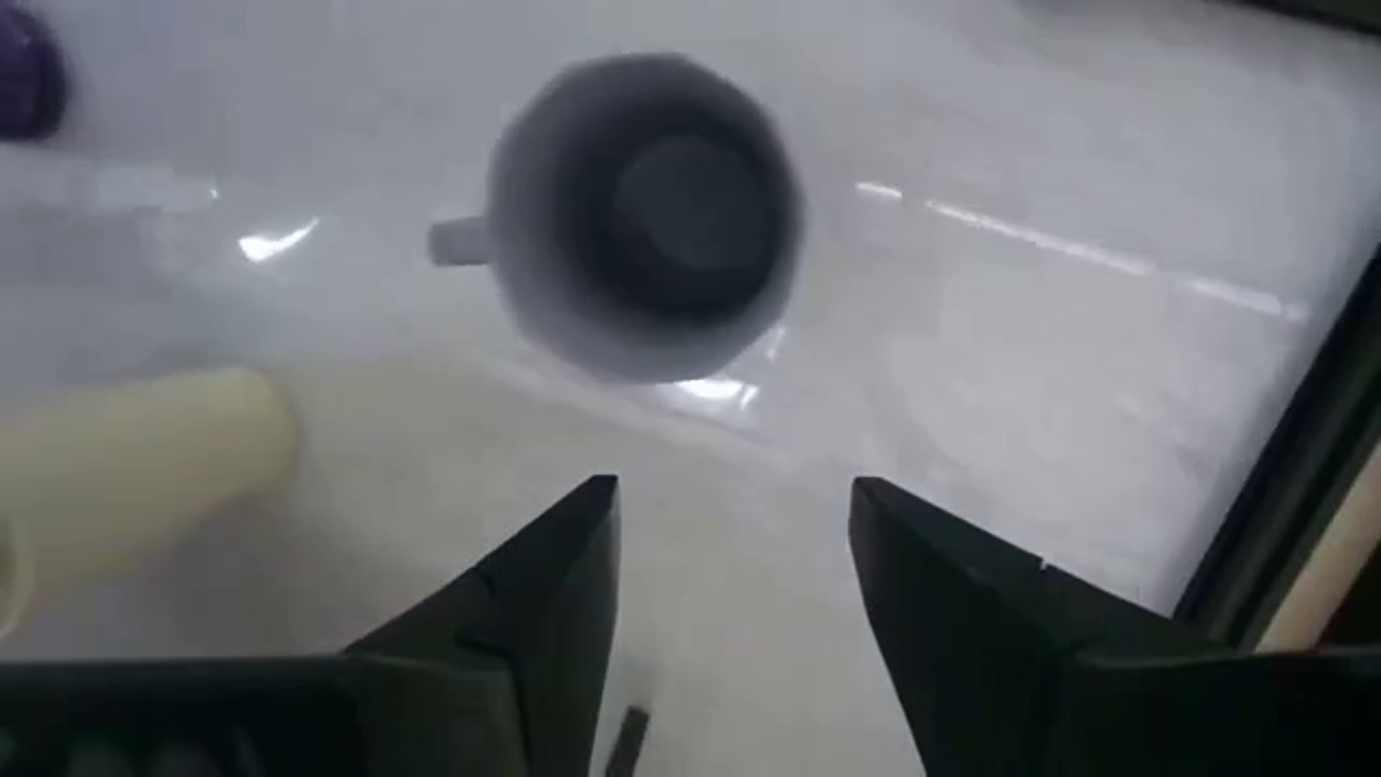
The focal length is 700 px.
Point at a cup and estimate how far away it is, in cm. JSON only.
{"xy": [137, 454], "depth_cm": 24.7}
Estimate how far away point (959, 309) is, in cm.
28.7
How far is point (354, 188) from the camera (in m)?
0.31
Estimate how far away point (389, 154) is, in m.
0.31
